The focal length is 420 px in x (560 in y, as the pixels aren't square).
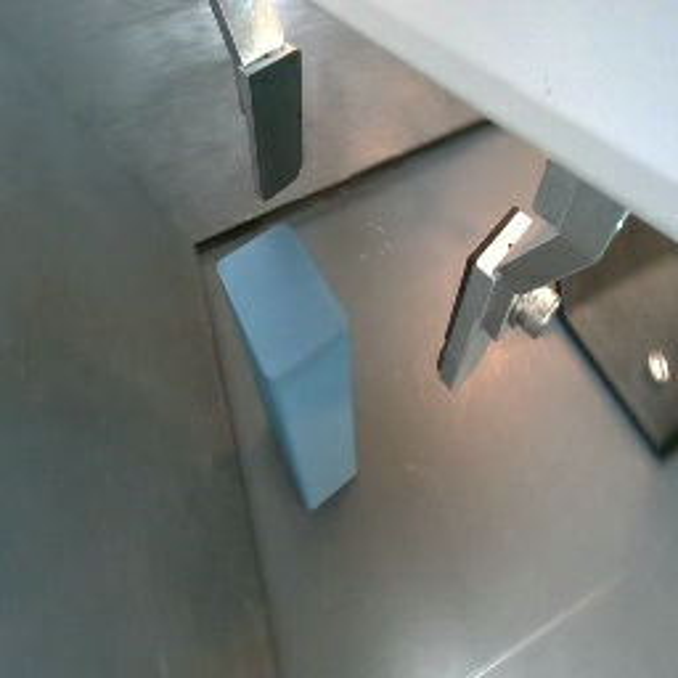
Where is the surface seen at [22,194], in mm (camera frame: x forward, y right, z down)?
(214, -161, -58)

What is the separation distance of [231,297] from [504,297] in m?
0.095

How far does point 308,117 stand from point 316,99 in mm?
12

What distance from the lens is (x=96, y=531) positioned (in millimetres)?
158

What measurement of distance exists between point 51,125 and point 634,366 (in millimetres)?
365

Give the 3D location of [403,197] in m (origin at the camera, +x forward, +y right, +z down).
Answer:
(0.319, 0.056, -0.084)

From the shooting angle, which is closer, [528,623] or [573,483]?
[528,623]

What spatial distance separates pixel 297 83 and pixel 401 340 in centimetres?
14.9

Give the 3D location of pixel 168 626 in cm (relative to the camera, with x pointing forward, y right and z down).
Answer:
(15.9, -6.3, 8.2)

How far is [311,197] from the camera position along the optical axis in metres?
0.318

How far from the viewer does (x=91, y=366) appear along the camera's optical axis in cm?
19.2

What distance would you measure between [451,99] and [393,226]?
9.9 centimetres

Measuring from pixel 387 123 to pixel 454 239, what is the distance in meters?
0.089

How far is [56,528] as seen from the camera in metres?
0.149

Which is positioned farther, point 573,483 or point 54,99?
point 54,99

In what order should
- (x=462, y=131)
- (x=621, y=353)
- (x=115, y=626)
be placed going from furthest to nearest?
1. (x=462, y=131)
2. (x=621, y=353)
3. (x=115, y=626)

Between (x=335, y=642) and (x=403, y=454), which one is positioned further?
(x=403, y=454)

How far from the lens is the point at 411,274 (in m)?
0.284

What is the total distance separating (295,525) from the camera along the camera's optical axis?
0.216 meters

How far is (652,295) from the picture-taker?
0.251 meters

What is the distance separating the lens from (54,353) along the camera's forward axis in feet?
0.597

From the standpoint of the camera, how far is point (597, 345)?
23.9 centimetres

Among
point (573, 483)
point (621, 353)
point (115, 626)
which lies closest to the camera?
point (115, 626)
